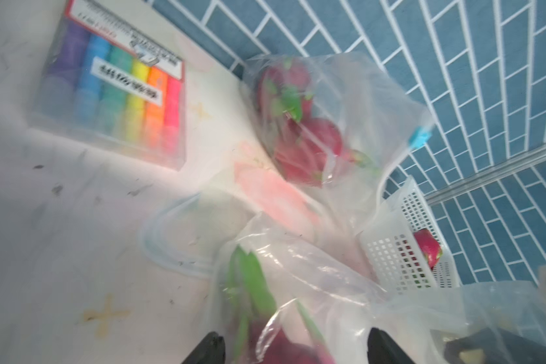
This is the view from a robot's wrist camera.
Input: distance left right from fingers to the basket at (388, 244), in centimeters?
Output: 17.4 centimeters right
Input: Is the gripper going to be short of the basket even after moving 10 centimeters in the direction it points? True or false?
Output: True
